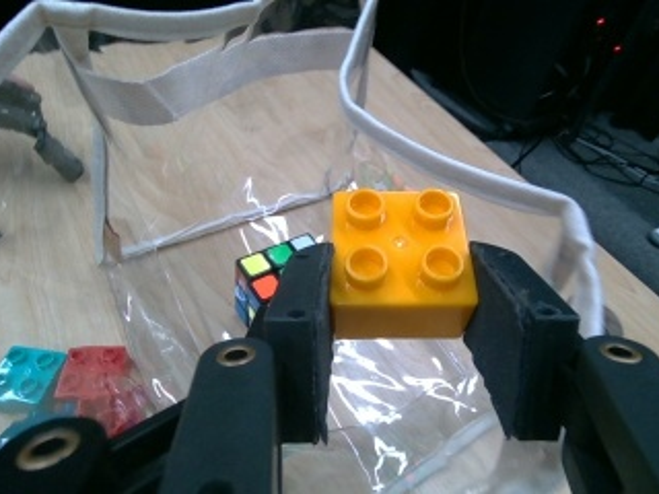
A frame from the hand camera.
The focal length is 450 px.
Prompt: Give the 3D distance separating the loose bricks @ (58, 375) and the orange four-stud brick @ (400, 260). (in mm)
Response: 257 mm

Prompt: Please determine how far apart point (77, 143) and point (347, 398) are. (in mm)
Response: 334 mm

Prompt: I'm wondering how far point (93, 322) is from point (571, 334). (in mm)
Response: 316 mm

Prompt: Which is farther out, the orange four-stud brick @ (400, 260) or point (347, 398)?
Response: point (347, 398)

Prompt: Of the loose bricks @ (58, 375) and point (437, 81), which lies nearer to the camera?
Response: the loose bricks @ (58, 375)

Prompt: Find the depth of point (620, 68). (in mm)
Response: 1281 mm

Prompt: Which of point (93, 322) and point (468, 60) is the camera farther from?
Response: point (468, 60)

